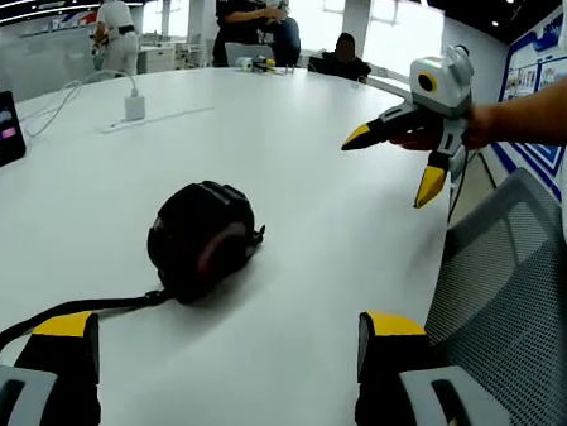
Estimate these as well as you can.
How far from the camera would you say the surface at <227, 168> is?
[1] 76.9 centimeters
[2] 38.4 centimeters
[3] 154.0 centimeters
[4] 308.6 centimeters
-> [2] 38.4 centimeters
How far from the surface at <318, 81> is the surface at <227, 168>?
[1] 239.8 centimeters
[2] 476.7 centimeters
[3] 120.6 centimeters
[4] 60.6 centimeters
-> [3] 120.6 centimeters
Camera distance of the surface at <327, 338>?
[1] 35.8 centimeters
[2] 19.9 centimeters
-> [2] 19.9 centimeters
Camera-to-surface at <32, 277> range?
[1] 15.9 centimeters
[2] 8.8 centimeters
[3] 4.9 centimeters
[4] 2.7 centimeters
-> [1] 15.9 centimeters
